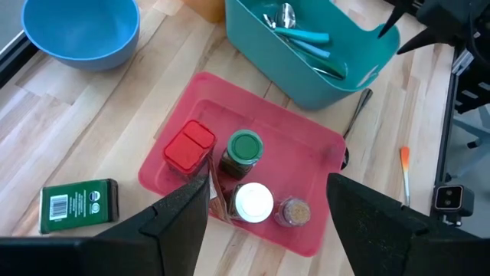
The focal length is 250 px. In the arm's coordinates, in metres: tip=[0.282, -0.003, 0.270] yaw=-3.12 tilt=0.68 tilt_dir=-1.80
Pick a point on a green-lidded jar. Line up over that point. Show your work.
Green-lidded jar: pixel (242, 154)
Where the gripper would land: (225, 205)
Offset right in the picture: about 0.018 m
Offset up in the picture: about 0.060 m
Picture right, in the arm's axes = (cos(yaw), sin(yaw)) = (cos(-3.12), sin(-3.12)) = (-1.000, -0.022)
Picture up, in the arm's axes = (-sin(yaw), cos(yaw)) = (0.022, -1.000)
Move = offset right * picture right + offset up * picture up = 0.018 * (-1.000, -0.022) + 0.060 * (0.022, -1.000) = (-0.017, -0.060) m
Goal = tip + move = (0.282, -0.003) + (-0.017, -0.060) = (0.265, -0.063) m
Length of the move = sqrt((-0.017)^2 + (-0.060)^2) = 0.062 m
Lined up to begin with (within 0.02 m)? 0.062 >= 0.02, so no
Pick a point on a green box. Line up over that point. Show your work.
Green box: pixel (77, 204)
Where the gripper would land: (225, 205)
Offset right in the picture: about -0.181 m
Offset up in the picture: about 0.003 m
Picture right, in the arm's axes = (cos(yaw), sin(yaw)) = (cos(-3.12), sin(-3.12)) = (-1.000, -0.022)
Picture up, in the arm's axes = (-sin(yaw), cos(yaw)) = (0.022, -1.000)
Move = offset right * picture right + offset up * picture up = -0.181 * (-1.000, -0.022) + 0.003 * (0.022, -1.000) = (0.181, 0.001) m
Goal = tip + move = (0.282, -0.003) + (0.181, 0.001) = (0.463, -0.002) m
Length of the move = sqrt(0.181^2 + 0.001^2) = 0.181 m
Lined up to begin with (within 0.02 m)? 0.181 >= 0.02, so no
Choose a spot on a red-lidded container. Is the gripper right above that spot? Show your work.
Red-lidded container: pixel (187, 149)
Where the gripper would land: (225, 205)
Offset right in the picture: about -0.046 m
Offset up in the picture: about 0.068 m
Picture right, in the arm's axes = (cos(yaw), sin(yaw)) = (cos(-3.12), sin(-3.12)) = (-1.000, -0.022)
Picture up, in the arm's axes = (-sin(yaw), cos(yaw)) = (0.022, -1.000)
Move = offset right * picture right + offset up * picture up = -0.046 * (-1.000, -0.022) + 0.068 * (0.022, -1.000) = (0.047, -0.067) m
Goal = tip + move = (0.282, -0.003) + (0.047, -0.067) = (0.329, -0.070) m
Length of the move = sqrt(0.047^2 + (-0.067)^2) = 0.082 m
Lined up (within 0.02 m)? 0.082 >= 0.02, so no
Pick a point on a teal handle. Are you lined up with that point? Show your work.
Teal handle: pixel (308, 37)
Where the gripper would land: (225, 205)
Offset right in the picture: about 0.158 m
Offset up in the picture: about 0.315 m
Picture right, in the arm's axes = (cos(yaw), sin(yaw)) = (cos(-3.12), sin(-3.12)) = (-1.000, -0.022)
Picture up, in the arm's axes = (-sin(yaw), cos(yaw)) = (0.022, -1.000)
Move = offset right * picture right + offset up * picture up = 0.158 * (-1.000, -0.022) + 0.315 * (0.022, -1.000) = (-0.151, -0.318) m
Goal = tip + move = (0.282, -0.003) + (-0.151, -0.318) = (0.131, -0.321) m
Length of the move = sqrt((-0.151)^2 + (-0.318)^2) = 0.352 m
Lined up (within 0.02 m)? 0.352 >= 0.02, so no
